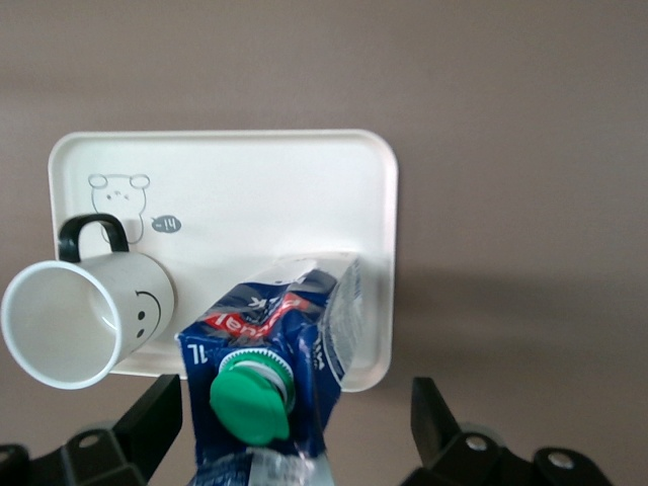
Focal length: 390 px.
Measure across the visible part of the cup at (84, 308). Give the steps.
True span ~ 8.6 cm
Endpoints: (47, 261), (123, 358)
Apparent span = sqrt((123 - 47)**2 + (358 - 261)**2) = 123 px
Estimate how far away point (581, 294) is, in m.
0.31
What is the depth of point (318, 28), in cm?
31.4
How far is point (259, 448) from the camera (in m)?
0.14
